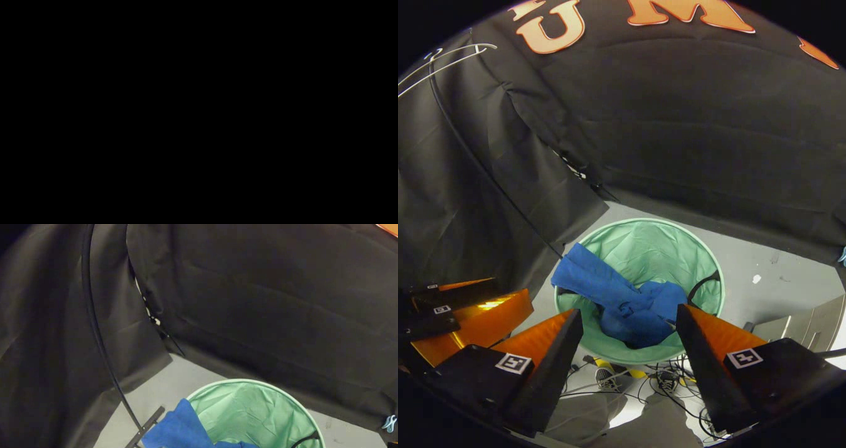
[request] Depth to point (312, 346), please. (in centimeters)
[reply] 63.2
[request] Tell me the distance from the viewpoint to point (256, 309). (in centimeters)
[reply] 68.0
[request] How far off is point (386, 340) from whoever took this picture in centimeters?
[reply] 45.7
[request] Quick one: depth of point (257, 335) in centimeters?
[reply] 73.0
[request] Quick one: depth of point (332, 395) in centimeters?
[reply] 67.7
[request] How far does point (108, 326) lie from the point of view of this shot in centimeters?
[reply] 71.8
